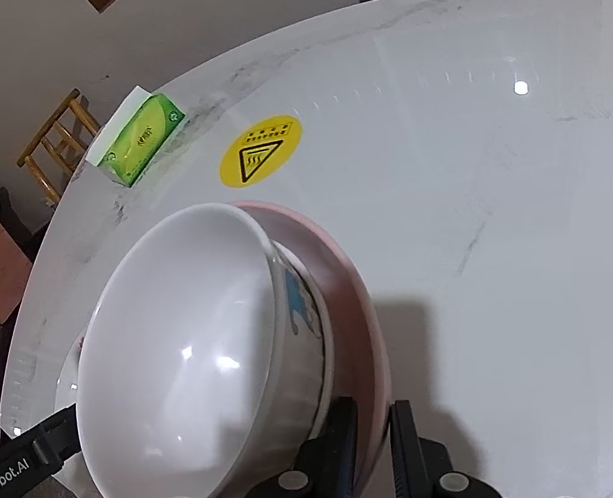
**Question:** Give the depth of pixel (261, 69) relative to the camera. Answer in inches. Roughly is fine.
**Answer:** 19 inches

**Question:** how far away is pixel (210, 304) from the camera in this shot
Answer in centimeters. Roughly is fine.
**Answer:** 16 centimeters

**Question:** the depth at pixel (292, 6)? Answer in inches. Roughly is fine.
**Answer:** 39 inches

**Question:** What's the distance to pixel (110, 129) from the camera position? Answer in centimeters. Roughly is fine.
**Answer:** 48 centimeters

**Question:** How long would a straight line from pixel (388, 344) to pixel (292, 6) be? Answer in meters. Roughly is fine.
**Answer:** 1.15 meters

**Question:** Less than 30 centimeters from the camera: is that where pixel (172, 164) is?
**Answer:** no

